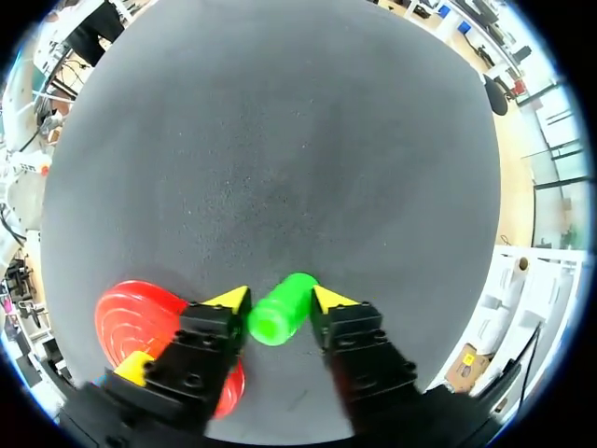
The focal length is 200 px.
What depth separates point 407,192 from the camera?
0.134 meters

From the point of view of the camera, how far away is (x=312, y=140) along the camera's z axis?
13.6 cm

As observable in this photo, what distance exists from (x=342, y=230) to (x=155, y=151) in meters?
0.167

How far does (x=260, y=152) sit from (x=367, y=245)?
0.102m

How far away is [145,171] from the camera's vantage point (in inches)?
5.36

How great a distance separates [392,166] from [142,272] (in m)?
0.227

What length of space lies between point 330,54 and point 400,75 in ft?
0.246

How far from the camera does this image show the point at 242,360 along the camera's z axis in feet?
0.436

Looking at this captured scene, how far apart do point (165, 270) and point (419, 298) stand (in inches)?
8.45

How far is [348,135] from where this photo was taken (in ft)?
0.444

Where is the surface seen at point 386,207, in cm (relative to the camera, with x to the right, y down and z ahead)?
(7.4, -0.8, 13.4)

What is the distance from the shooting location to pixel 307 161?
13.5cm

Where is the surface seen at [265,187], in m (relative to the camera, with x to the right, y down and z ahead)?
(-0.015, -0.021, 0.135)

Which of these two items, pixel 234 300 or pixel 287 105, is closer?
pixel 234 300

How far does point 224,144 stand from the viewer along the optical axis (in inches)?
5.36

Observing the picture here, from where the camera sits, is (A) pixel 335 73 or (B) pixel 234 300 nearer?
(B) pixel 234 300

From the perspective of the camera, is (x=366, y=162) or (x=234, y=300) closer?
(x=234, y=300)

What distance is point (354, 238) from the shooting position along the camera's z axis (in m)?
0.134

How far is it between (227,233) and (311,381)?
151 mm

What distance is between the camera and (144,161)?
0.136 m

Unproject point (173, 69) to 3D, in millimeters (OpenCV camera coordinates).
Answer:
(-121, -158, 138)
